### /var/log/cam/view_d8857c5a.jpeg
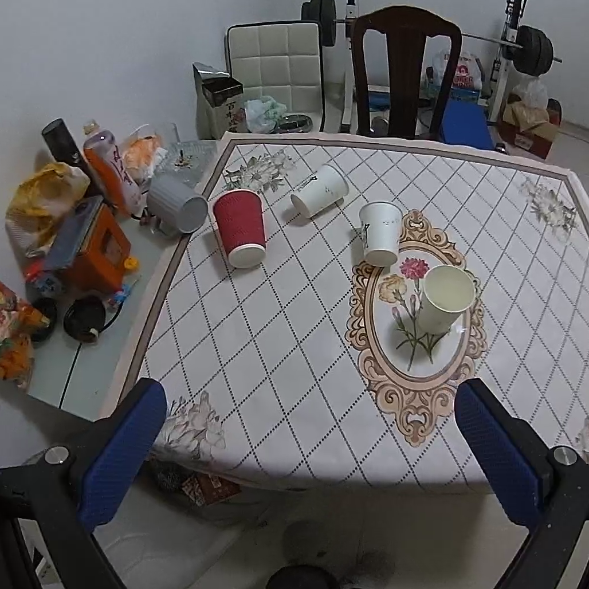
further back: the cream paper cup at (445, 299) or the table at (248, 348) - The table
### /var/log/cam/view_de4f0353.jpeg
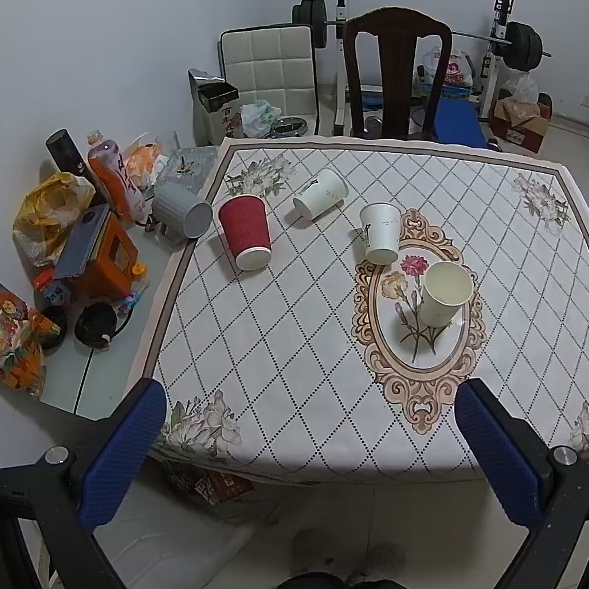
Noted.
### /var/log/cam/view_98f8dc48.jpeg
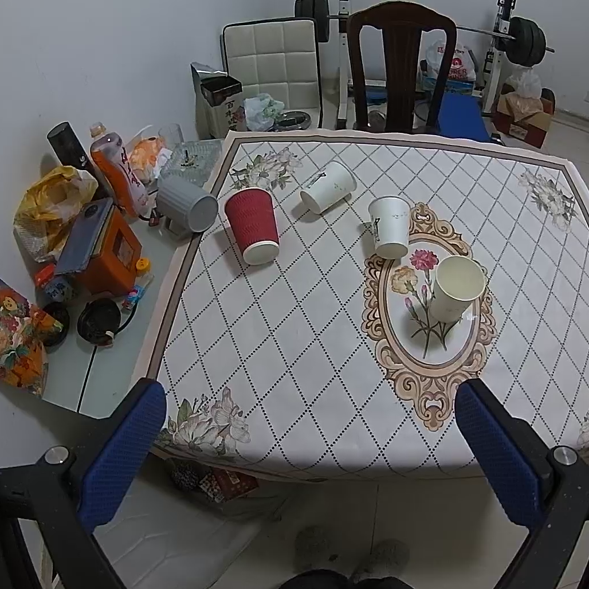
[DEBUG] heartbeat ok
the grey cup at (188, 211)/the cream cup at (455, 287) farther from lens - The grey cup
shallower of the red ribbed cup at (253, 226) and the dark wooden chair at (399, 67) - The red ribbed cup
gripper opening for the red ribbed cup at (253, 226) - 0.074 m
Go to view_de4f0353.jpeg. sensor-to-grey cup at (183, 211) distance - 0.590 m
